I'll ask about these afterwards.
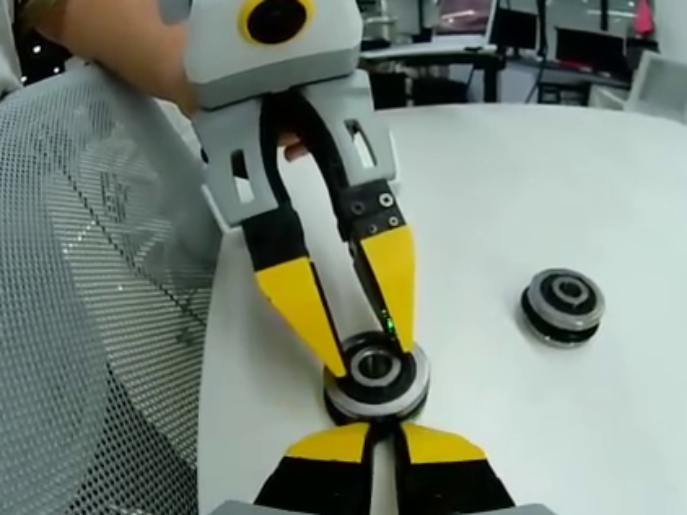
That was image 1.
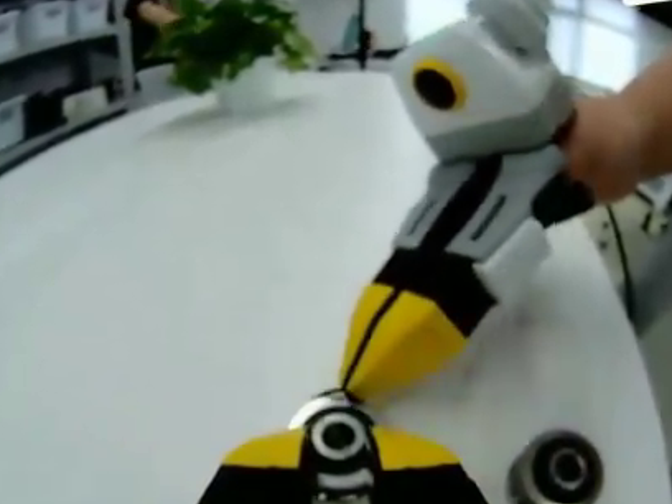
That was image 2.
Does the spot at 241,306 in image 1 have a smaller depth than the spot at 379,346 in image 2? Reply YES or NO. NO
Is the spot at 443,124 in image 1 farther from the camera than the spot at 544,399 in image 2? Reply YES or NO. YES
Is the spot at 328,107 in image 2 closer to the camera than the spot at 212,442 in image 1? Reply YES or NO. NO
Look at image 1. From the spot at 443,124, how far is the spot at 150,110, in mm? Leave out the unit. 375
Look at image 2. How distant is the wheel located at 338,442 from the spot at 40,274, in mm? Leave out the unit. 299
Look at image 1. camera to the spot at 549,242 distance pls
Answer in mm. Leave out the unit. 203
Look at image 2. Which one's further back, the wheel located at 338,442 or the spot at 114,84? spot at 114,84
